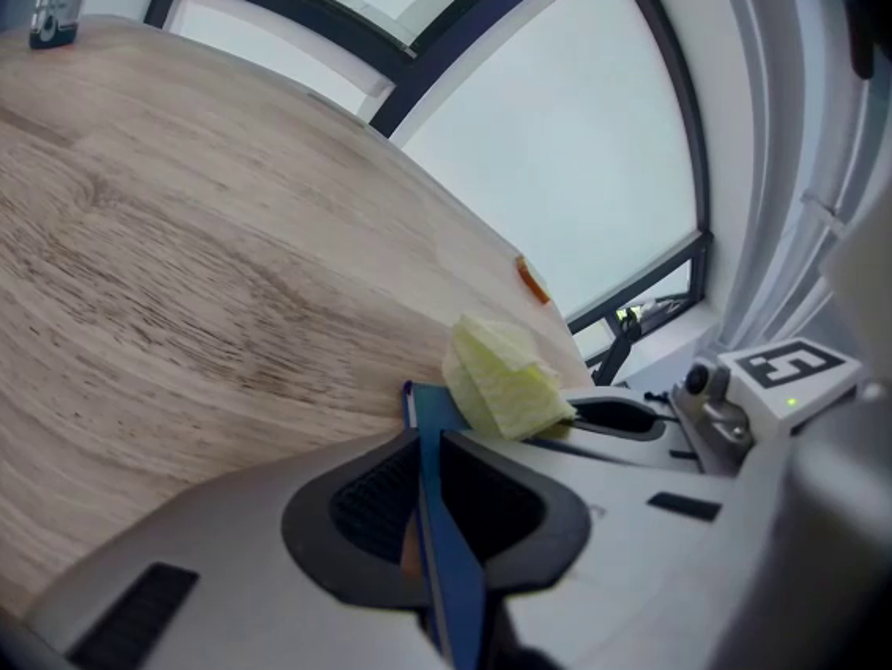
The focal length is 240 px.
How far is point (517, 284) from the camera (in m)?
0.421
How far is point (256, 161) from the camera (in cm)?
13.5
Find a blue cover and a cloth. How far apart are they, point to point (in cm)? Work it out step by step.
Blue cover: at (443, 532), depth ≈ 9.6 cm
Cloth: at (501, 379), depth ≈ 11.0 cm
Offset across the image ≈ 8.5 cm
Depth offset = 11.0 − 9.6 = 1.4 cm
Distance = √(offset across the image² + depth offset²) = √(8.5² + 1.4²) = 8.6 cm
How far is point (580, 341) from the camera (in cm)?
164.6
